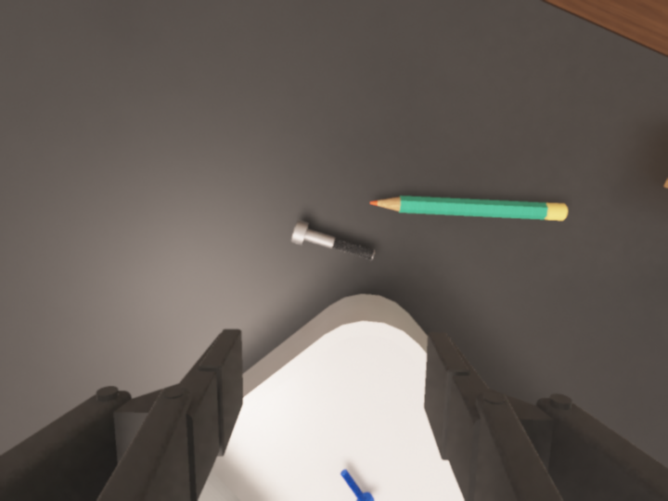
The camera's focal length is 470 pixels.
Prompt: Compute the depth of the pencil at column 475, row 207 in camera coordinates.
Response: approx. 11.5 inches

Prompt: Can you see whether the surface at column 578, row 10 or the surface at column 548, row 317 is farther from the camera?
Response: the surface at column 578, row 10

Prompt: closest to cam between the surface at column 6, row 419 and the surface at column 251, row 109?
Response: the surface at column 251, row 109

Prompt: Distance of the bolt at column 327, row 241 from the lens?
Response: approx. 11.8 inches

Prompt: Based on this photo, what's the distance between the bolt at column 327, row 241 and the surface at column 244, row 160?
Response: approx. 2.9 inches

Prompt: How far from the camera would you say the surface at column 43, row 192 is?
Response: approx. 12.3 inches

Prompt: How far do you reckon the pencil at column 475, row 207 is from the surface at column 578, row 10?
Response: approx. 20.9 inches

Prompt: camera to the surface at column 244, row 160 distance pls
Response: approx. 11.9 inches

